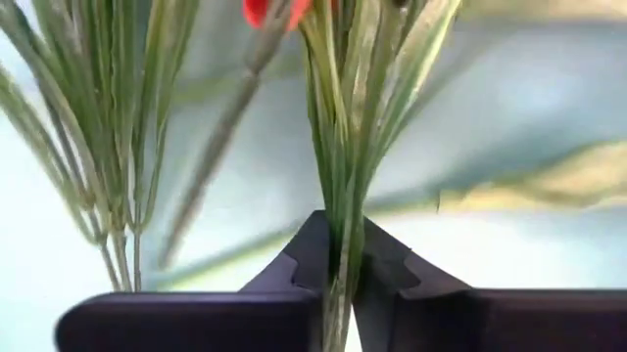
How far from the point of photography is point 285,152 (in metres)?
0.128

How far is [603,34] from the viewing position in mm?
102

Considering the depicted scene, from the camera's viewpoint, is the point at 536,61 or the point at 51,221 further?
the point at 51,221

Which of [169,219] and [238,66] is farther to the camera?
[169,219]

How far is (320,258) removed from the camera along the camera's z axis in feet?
0.233

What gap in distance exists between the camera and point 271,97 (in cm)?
12.0

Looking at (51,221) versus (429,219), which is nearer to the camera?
(429,219)

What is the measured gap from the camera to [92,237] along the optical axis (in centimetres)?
15.3

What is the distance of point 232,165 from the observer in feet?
0.435

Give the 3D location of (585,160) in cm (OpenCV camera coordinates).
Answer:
(9.9, -0.4, 11.5)

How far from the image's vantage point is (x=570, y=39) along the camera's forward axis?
0.104m

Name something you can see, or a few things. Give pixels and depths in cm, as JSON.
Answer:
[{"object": "green flower stem", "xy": [343, 225], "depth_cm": 9.8}]

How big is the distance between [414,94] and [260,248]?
93 mm

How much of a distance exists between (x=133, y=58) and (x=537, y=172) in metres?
0.157

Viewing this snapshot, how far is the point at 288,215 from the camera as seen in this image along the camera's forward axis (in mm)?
139

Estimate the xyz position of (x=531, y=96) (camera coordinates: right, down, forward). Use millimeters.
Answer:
(77, -27, 111)

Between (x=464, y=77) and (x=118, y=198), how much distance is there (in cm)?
14.8

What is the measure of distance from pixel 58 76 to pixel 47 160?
0.042 metres
